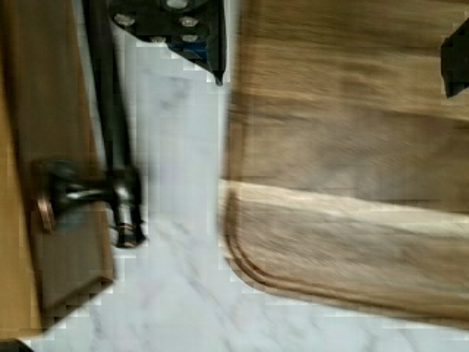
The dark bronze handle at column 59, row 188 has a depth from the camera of 12 in.
